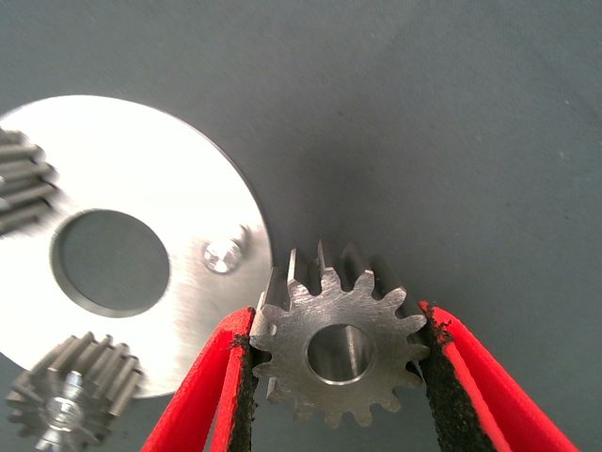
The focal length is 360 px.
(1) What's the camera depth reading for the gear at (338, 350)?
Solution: 3.5 inches
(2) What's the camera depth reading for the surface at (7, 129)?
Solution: 5.3 inches
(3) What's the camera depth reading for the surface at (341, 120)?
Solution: 5.8 inches
